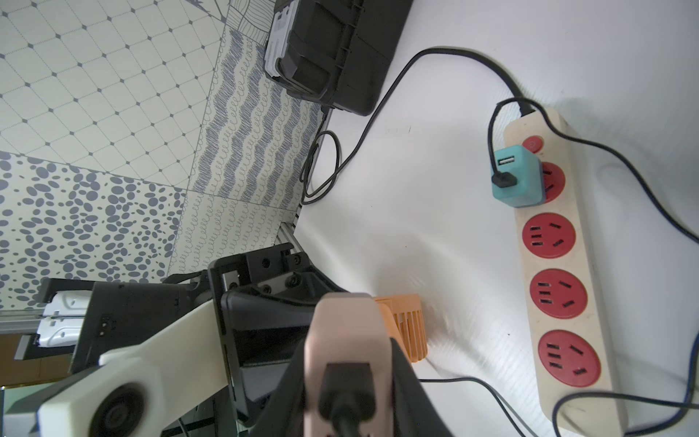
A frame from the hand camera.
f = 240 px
In this image, the depth of the power strip near <550, 236> is roughly 21.0 centimeters.
In this image, the depth of the teal charger near <518, 181> is roughly 19.0 centimeters.
In this image, the depth of point <126, 61> is roughly 46.7 centimeters.
In this image, the depth of point <568, 236> is roughly 20.1 centimeters.
In this image, the depth of point <551, 343> is roughly 19.8 centimeters.
In this image, the depth of point <370, 184> is roughly 45.4 centimeters.
Of the two, point <535, 70> and point <160, 198>, the farther is point <160, 198>.
